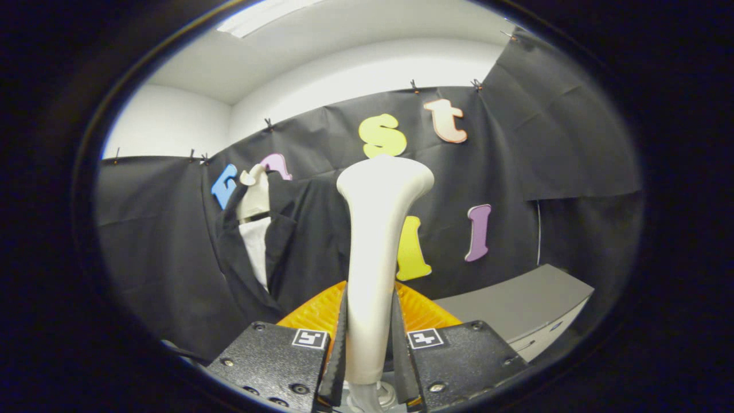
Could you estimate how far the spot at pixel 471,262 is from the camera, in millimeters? About 714 millimeters.
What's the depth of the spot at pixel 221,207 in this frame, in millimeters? About 828 millimeters.
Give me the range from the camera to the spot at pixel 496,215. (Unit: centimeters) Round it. About 68 centimeters.
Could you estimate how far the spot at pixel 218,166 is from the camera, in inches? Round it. About 33 inches.
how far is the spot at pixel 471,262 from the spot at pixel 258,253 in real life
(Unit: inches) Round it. About 32 inches.
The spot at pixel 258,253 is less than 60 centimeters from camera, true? Yes.
